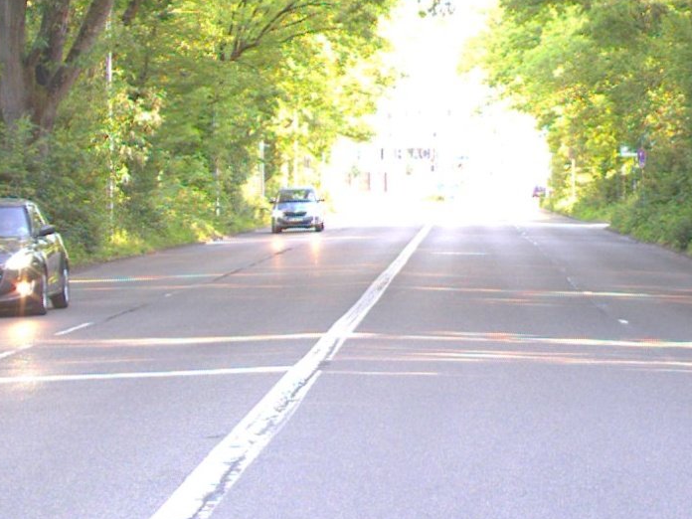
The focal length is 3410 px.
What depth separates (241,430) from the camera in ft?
66.8

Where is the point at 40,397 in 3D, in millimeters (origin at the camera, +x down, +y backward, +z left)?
(982, -24517, 2188)

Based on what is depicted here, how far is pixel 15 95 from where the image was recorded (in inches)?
2704

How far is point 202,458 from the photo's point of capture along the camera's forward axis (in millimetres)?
18227

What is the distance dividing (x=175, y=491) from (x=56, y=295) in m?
26.2

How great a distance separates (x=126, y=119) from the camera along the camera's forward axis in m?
70.9

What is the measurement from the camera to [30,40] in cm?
6797

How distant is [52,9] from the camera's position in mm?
67819

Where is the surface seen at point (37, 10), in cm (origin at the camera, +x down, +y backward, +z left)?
(-489, -6766, 611)

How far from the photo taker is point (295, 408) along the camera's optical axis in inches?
867

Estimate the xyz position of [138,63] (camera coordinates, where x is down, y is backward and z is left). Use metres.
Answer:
(-4.49, -78.73, 4.78)

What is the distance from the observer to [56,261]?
42.4 m

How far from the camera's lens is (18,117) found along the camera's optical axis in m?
68.8
